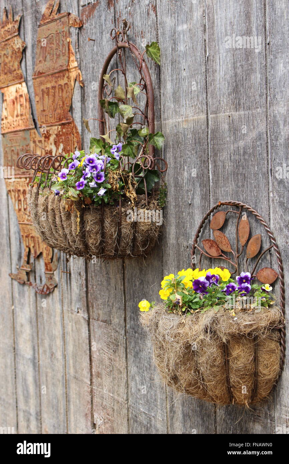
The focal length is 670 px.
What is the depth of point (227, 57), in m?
1.69
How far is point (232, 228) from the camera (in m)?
1.71
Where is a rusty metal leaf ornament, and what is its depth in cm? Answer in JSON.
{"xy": [243, 230], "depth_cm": 167.9}
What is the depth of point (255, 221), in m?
1.67
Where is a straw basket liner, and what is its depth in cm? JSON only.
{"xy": [221, 344], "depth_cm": 156.4}
